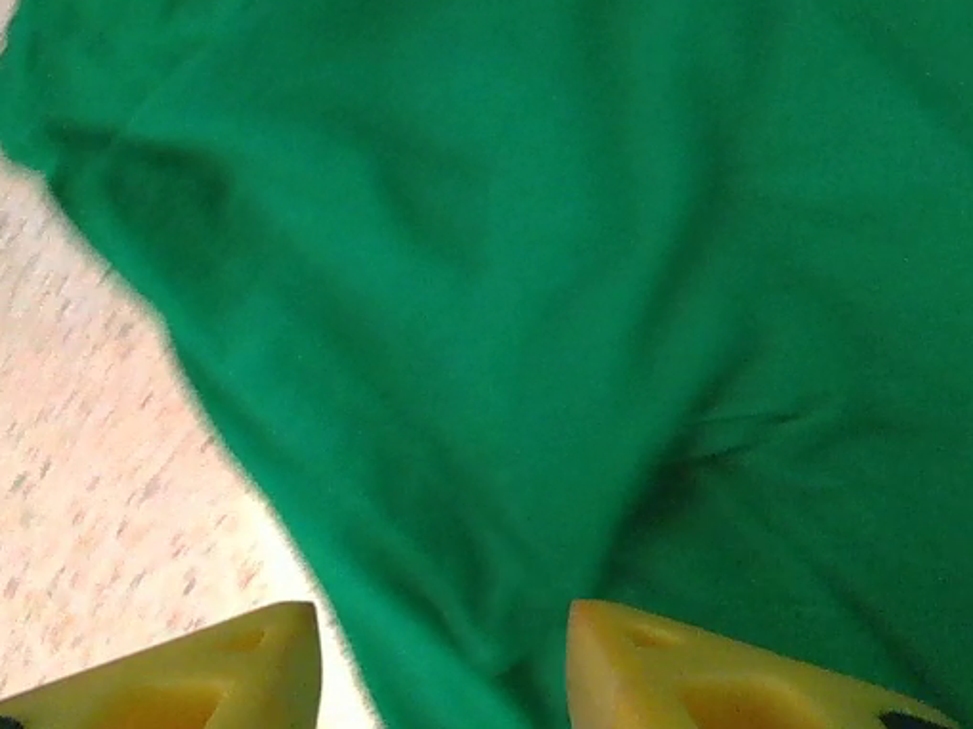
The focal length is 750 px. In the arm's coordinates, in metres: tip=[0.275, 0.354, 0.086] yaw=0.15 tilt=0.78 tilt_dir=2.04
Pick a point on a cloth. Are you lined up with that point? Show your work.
Cloth: pixel (578, 240)
Spot straight below the gripper: (529, 614)
Offset right in the image ≈ 0.014 m
Offset up in the image ≈ 0.075 m
Image right, in the arm's axes = (cos(yaw), sin(yaw)) = (cos(0.15), sin(0.15)) = (0.989, 0.149)
Image up, in the arm's axes = (-sin(yaw), cos(yaw)) = (-0.149, 0.989)
Move = offset right * image right + offset up * image up = 0.014 * (0.989, 0.149) + 0.075 * (-0.149, 0.989) = (0.003, 0.076) m
New position = tip + move = (0.275, 0.354) + (0.003, 0.076) = (0.278, 0.430) m
Length of the move = sqrt(0.003^2 + 0.076^2) = 0.076 m
Lined up (within 0.02 m)? 0.076 >= 0.02, so no
